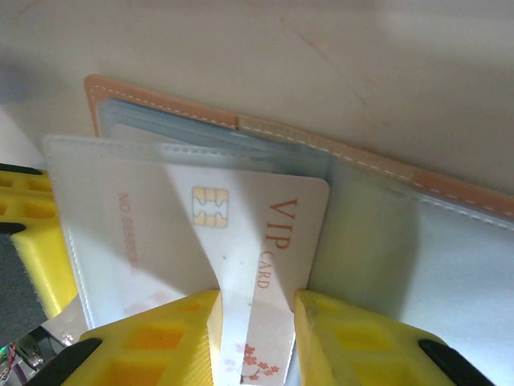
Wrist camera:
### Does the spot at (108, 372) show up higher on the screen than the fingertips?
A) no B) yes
A)

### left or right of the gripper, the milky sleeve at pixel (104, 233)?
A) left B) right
A)

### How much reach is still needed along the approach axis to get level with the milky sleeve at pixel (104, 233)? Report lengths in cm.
1.1 cm

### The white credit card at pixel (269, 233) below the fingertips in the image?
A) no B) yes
A)

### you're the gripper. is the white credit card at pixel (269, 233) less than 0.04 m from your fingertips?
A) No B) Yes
B)

